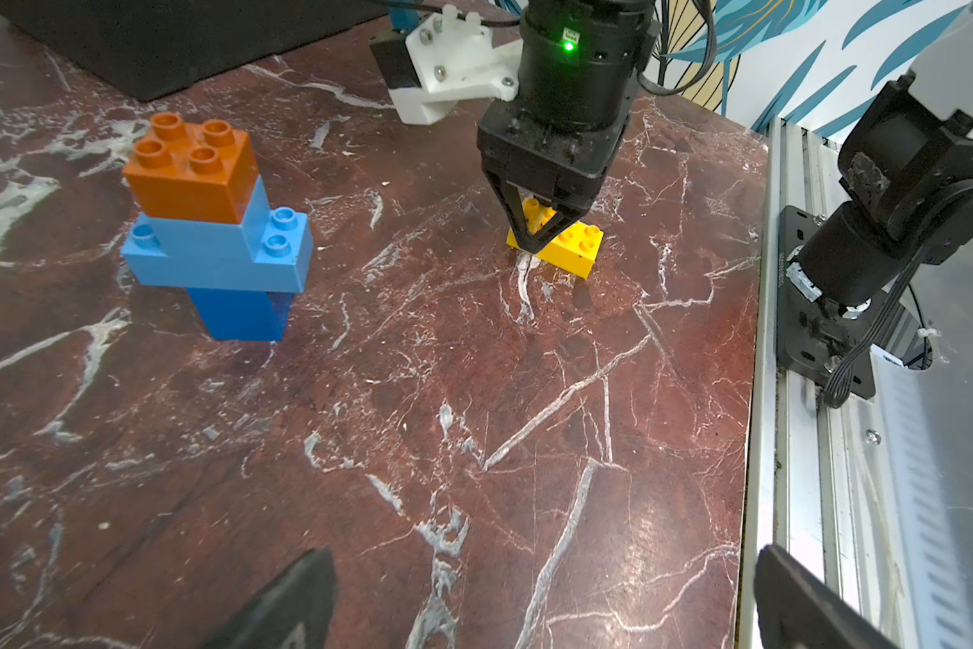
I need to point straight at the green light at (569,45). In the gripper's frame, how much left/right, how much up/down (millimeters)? 13 millimeters to the right, 102 millimeters up
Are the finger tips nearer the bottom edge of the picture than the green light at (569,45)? yes
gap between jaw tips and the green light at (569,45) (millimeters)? 188 millimeters
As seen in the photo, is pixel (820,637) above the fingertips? no
